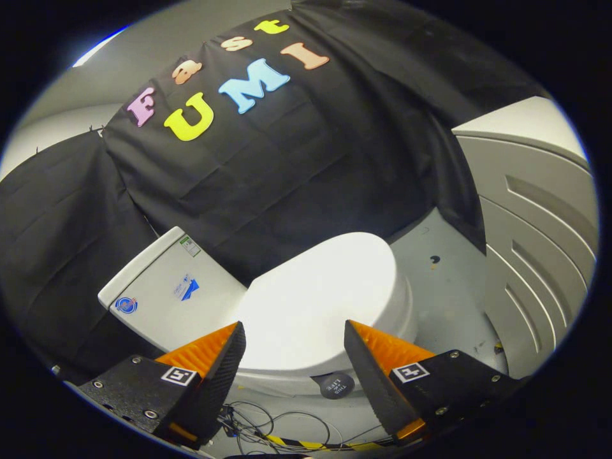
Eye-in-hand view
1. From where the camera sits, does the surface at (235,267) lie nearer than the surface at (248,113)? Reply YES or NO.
NO
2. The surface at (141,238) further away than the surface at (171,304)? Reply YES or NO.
YES
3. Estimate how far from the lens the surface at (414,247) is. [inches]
approx. 35.8 in
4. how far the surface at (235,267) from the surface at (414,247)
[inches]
approx. 39.4 in
